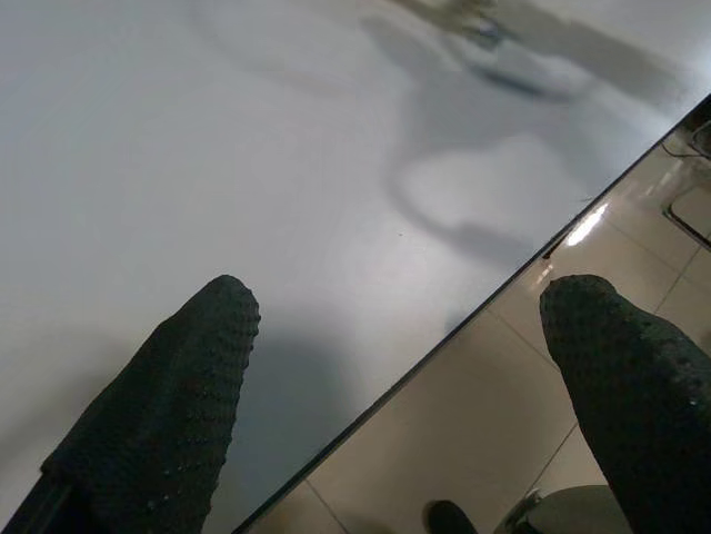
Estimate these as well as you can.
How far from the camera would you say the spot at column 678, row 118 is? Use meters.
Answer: Somewhere near 0.269 m.
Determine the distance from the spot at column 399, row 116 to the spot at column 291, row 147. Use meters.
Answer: About 0.059 m, straight-line.
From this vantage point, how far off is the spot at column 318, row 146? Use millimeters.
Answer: 194 mm from the camera.
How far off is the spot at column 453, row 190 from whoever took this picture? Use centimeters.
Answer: About 19.5 cm from the camera.
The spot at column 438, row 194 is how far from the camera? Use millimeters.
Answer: Roughly 192 mm.
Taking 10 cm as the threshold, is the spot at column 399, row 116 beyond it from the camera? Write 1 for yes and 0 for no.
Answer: 1
